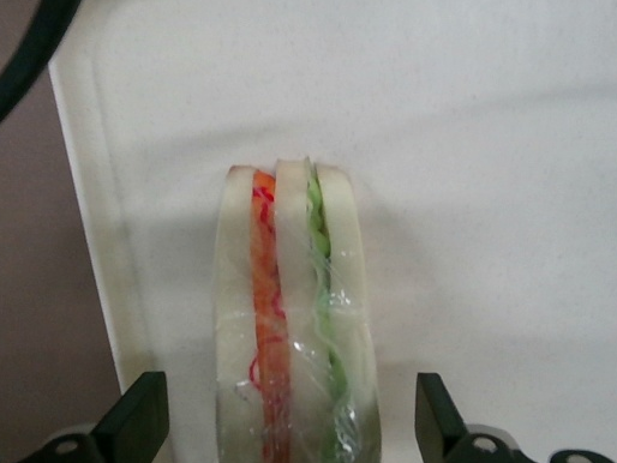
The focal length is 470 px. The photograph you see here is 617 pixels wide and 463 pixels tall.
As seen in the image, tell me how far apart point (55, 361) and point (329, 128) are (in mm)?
168

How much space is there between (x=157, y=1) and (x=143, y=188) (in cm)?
7.2

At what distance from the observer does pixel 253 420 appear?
0.138 metres

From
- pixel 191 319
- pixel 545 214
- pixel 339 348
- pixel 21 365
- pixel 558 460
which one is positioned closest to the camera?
pixel 558 460

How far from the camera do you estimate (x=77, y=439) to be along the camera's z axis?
112 mm

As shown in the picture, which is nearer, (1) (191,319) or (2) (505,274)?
(2) (505,274)

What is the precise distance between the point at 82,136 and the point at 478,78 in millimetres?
157

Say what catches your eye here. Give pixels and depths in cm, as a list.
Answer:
- sandwich (292, 337): 14.2 cm

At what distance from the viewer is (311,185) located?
0.552ft

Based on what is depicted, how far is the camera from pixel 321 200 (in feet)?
0.540

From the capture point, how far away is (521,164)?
0.173 m

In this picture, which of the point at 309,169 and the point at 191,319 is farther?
the point at 191,319

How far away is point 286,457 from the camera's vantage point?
0.137 m

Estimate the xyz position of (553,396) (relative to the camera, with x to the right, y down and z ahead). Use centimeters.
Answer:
(10.3, 6.9, 18.9)

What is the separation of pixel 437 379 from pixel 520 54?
0.119 m

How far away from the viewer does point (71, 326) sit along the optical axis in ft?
0.716

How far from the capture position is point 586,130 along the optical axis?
0.167m

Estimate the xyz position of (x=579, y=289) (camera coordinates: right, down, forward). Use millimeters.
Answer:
(108, 23, 179)
